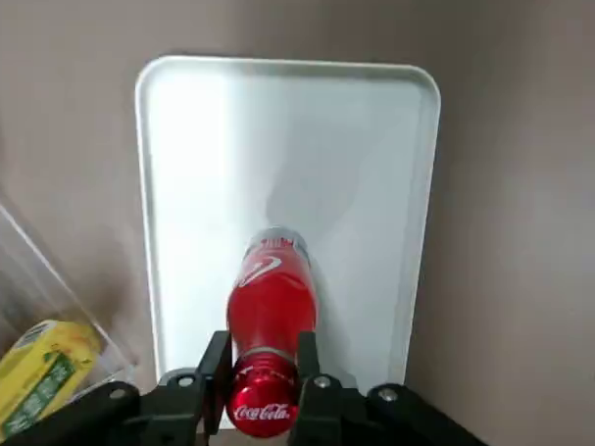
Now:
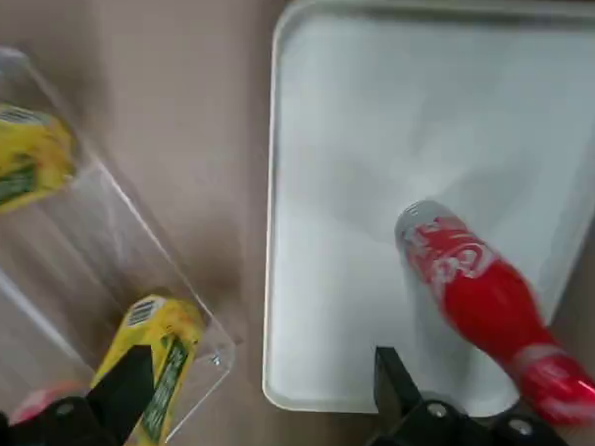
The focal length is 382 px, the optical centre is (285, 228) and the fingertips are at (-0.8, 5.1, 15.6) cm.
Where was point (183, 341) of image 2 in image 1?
[70, 359]
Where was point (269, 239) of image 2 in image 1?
[150, 263]
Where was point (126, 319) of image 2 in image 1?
[17, 343]
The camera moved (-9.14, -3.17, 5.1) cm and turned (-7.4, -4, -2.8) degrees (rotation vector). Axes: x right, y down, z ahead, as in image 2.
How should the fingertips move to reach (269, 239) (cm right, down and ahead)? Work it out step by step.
Match in image 1: (150, 263)
Lens distortion: small
Corrected for the turn = (150, 263) rotated by (7.4, 4, 2.8) degrees = (179, 208)
Shift in x = 179 − 269 = -90 px
Pixels from centre = 179 − 285 = -106 px
Depth = (focal length × move right − pixels from centre × move ahead) ÷ shift = (382 × (-9.14) − (-106) × 5.1) ÷ (-90) = (-3491.48 − (-540.6)) ÷ (-90) = -2950.88 ÷ (-90) = 32.8 cm
Right of the camera = (x − centre x) × depth ÷ focal length = (269 − 285) × 32.8 ÷ 382 = -1.4 cm
Down from the camera = (y − centre y) × depth ÷ focal length = (239 − 228) × 32.8 ÷ 382 = 0.9 cm
Offset = (right, down, depth) − fingertips = (-1.4, 0.9, 32.8) − (-0.8, 5.1, 15.6) = (-0.6, -4.2, 17.2) cm
Would closing now pinch that exact spot? no
